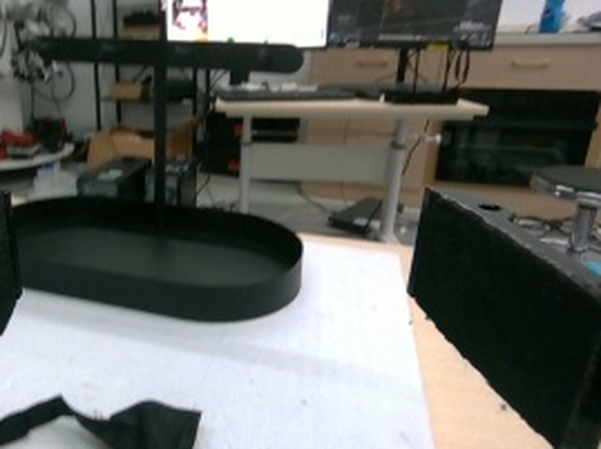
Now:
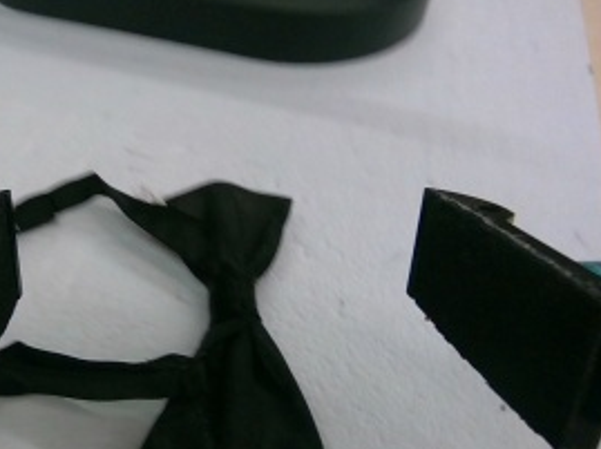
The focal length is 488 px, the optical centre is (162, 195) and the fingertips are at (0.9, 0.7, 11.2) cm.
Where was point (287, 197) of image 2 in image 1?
[198, 411]
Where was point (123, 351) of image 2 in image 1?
out of view
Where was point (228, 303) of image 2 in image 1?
out of view
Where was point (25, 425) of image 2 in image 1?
out of view
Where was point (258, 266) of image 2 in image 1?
out of view
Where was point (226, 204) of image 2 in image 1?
[154, 415]
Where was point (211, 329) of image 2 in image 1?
out of view
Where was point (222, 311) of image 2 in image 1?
out of view
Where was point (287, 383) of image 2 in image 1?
out of view
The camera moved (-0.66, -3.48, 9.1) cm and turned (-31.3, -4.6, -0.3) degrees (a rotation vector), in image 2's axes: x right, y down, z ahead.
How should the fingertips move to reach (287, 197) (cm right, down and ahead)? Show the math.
In image 1: (198, 411)
Lens distortion: small
With the camera's turn undone = (198, 411) rotated by (31.3, 4.6, 0.3) degrees = (234, 132)
Disparity in y = 132 − 197 = -65 px
Pixels from centre = 132 − 195 = -63 px
Depth = (focal length × move down − pixels from centre × move ahead) ÷ disparity = (488 × (-3.48) − (-63) × 9.1) ÷ (-65) = (-1698.24 − (-573.3)) ÷ (-65) = -1124.94 ÷ (-65) = 17.3 cm
Right of the camera = (x − centre x) × depth ÷ focal length = (287 − 162) × 17.3 ÷ 488 = 4.4 cm
Down from the camera = (y − centre y) × depth ÷ focal length = (197 − 195) × 17.3 ÷ 488 = 0.1 cm
Offset = (right, down, depth) − fingertips = (4.4, 0.1, 17.3) − (0.9, 0.7, 11.2) = (3.5, -0.6, 6.1) cm
If I closed now, would that point be between the fingertips? no
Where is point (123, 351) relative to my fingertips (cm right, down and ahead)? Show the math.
In image 1: out of view, so can't triangulate
Depth ≈ 15.4 cm
Right of the camera = (x − centre x) × depth ÷ focal length = (123 − 162) × 15.4 ÷ 488 = -1.2 cm
Down from the camera = (y − centre y) × depth ÷ focal length = (351 − 195) × 15.4 ÷ 488 = 4.9 cm
Offset = (right, down, depth) − fingertips = (-1.2, 4.9, 15.4) − (0.9, 0.7, 11.2) = (-2.1, 4.2, 4.2) cm
If I closed now, would that point be between the fingertips? no
